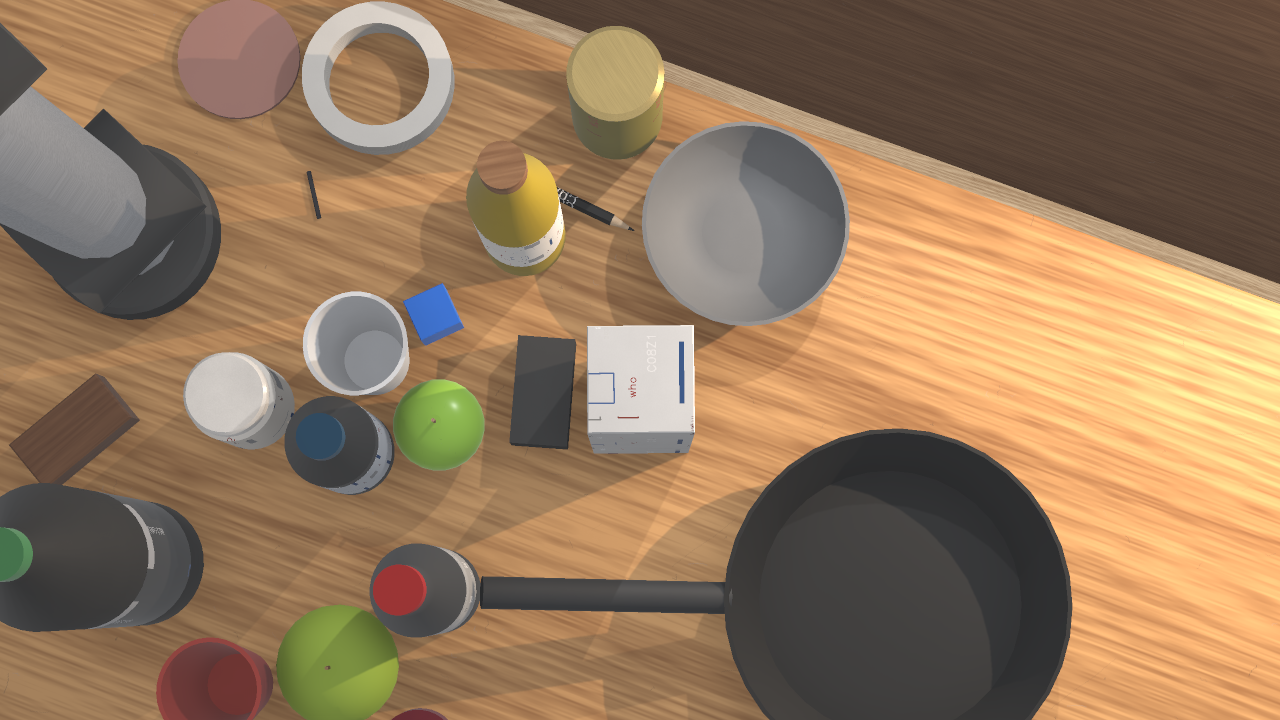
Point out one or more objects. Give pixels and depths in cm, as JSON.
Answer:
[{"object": "pan", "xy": [872, 587], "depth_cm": 135.9}, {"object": "coaster", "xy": [239, 59], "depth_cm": 140.6}]

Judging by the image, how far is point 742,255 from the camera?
1388mm

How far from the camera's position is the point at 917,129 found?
2227 millimetres

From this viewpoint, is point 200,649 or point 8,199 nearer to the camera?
point 8,199

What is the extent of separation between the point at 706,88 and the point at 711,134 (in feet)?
3.217

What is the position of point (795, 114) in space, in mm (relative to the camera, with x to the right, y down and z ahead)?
(189, -298, 2328)

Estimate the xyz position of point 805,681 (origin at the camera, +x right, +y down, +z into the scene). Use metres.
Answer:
(0.117, 0.227, 1.351)

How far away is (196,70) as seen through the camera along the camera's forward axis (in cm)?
140.5

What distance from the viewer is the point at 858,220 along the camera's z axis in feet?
4.579

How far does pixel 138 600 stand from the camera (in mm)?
1220

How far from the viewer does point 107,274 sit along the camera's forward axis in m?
1.275

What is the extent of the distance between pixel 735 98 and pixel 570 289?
3.255 feet

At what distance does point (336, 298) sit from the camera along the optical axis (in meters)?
1.289

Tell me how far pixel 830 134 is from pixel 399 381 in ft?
3.564

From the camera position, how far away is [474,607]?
1336 millimetres

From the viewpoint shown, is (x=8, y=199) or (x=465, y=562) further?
(x=465, y=562)

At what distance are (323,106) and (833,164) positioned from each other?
1.222ft

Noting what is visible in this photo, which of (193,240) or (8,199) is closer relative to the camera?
(8,199)
